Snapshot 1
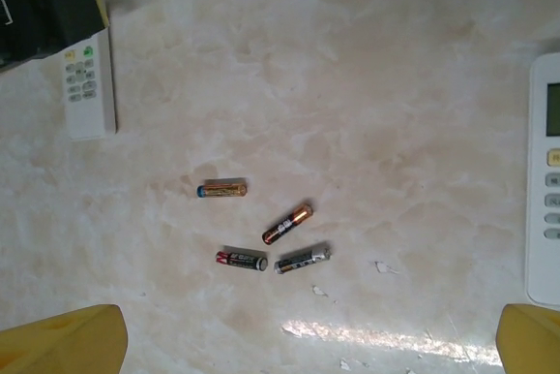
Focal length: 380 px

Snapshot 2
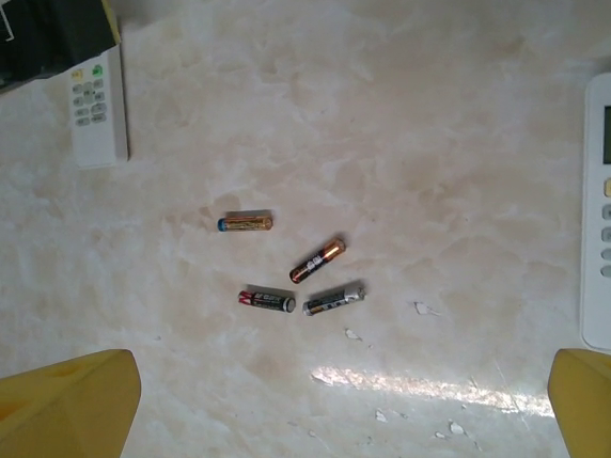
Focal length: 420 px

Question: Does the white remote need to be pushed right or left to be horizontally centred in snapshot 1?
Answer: right

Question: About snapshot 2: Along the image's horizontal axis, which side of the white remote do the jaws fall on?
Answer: right

